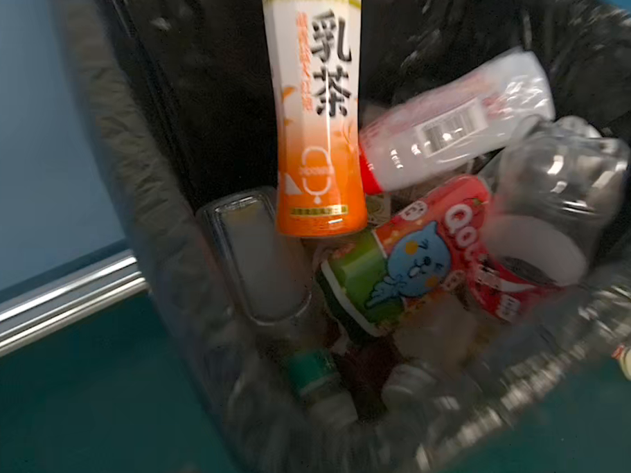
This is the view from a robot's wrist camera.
- Please tell me the depth of the bin near <96, 77> as seen from the camera. Measure in centimetres.
- 22.6 cm.
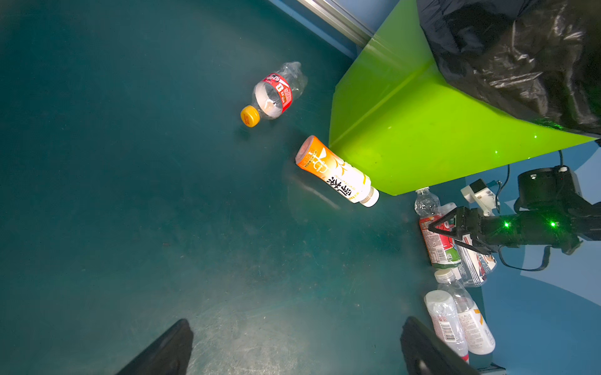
- Please tell me the depth of the orange cap near <250, 116> as seen from the camera. Measure in centimetres.
- 34.3 cm.
